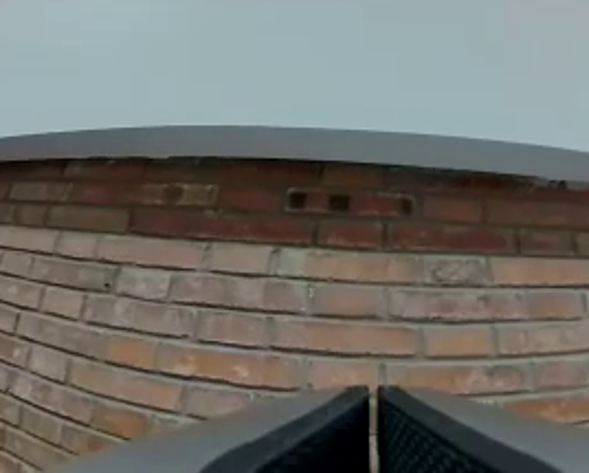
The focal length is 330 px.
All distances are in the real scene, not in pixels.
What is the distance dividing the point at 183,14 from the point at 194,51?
154mm

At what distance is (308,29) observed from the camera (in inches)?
21.94

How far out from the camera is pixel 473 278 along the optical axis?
0.49 m

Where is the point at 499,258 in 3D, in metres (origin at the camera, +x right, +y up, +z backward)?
(0.347, -0.042, -0.493)

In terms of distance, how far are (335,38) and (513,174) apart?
0.43m

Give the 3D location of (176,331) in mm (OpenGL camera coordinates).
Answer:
(-199, -158, -552)

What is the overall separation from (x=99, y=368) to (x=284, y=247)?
1.296 feet

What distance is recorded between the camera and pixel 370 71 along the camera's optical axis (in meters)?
0.50

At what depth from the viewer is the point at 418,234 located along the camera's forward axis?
21.05 inches

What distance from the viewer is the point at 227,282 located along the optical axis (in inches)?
22.31

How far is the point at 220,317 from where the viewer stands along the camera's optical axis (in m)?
0.55

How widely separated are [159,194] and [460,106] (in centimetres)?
57.3

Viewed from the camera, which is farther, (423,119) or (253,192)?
(253,192)

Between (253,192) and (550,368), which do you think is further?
(253,192)

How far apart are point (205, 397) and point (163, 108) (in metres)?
0.47

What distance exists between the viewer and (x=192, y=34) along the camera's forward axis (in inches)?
23.75

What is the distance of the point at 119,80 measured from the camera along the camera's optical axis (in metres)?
0.59

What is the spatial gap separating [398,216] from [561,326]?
13.50 inches

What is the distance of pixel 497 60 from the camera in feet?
1.54

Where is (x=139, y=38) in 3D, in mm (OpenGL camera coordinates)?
(-345, 411, -631)

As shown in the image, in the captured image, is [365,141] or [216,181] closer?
[365,141]
